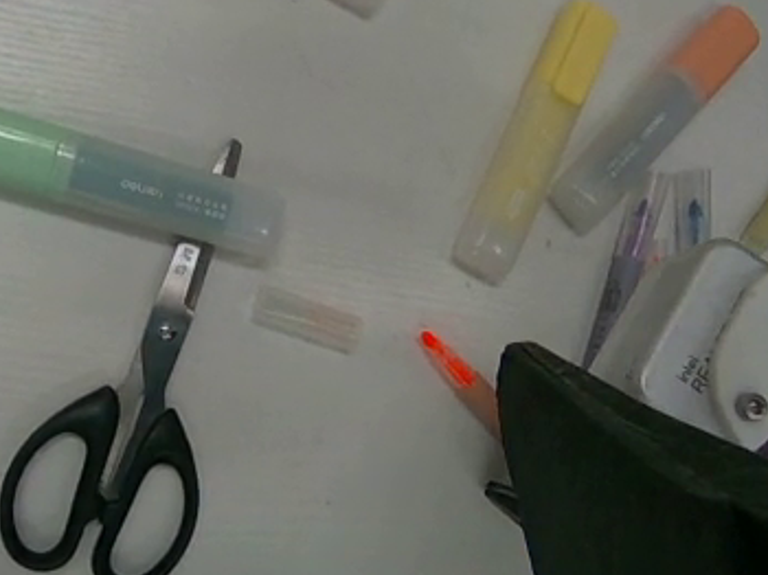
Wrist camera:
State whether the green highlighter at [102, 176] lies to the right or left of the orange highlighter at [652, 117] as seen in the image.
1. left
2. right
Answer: 1
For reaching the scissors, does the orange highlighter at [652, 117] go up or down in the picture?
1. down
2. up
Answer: 1
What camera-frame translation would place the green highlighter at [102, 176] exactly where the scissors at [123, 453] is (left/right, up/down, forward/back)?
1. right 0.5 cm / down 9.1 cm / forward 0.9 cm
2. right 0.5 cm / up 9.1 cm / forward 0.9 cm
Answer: 1
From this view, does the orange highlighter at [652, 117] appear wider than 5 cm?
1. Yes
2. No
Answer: 2
